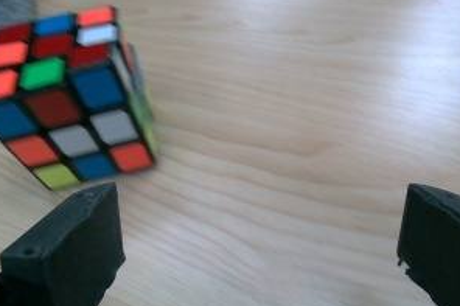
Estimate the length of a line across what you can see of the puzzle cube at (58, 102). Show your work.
Physical size ≈ 7.5 cm
Edges: (40, 20), (76, 182)
Size in pixels = √((76 − 40)² + (182 − 20)²) = 166 px
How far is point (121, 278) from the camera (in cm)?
13.5
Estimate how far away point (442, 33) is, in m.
0.212
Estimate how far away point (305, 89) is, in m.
0.194
